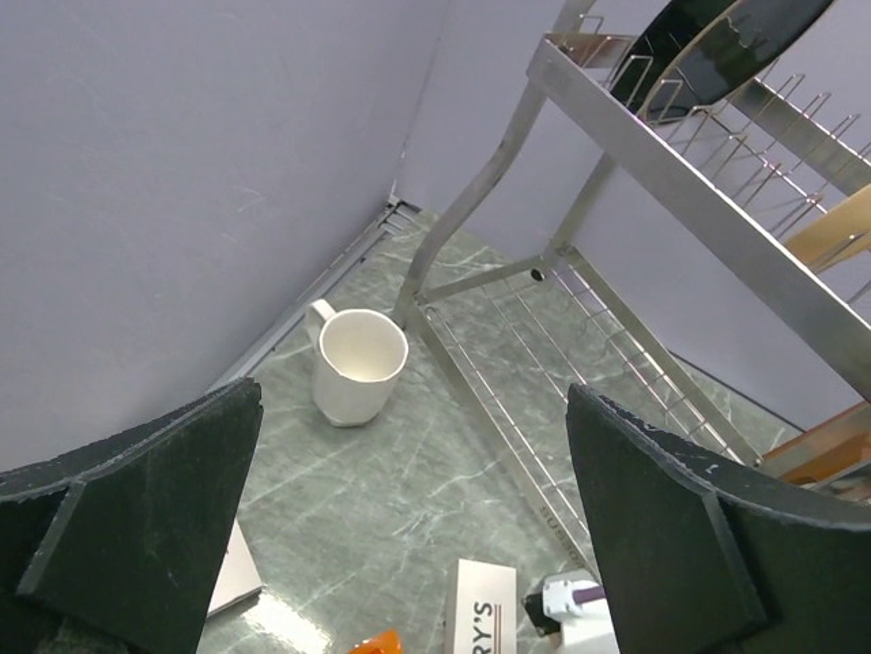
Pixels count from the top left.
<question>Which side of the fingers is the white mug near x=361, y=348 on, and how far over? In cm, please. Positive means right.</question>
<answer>-7.0</answer>
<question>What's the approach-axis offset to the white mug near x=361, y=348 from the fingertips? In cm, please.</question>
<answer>24.7</answer>
